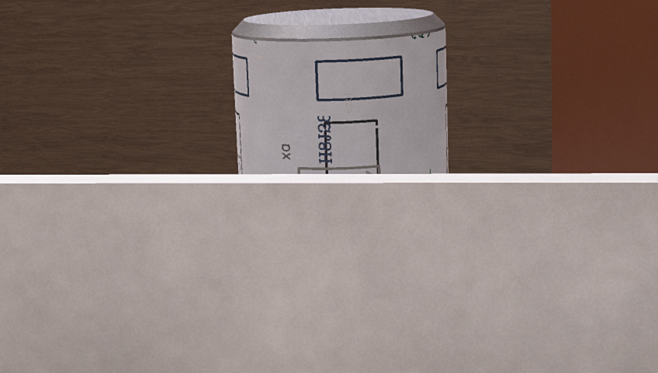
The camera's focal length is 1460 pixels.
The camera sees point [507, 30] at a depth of one hundred twenty-nine inches.
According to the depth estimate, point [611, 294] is fifteen inches from the camera.
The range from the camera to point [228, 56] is one hundred thirty-six inches.
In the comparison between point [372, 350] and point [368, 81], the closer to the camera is point [372, 350].
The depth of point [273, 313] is sixteen inches.
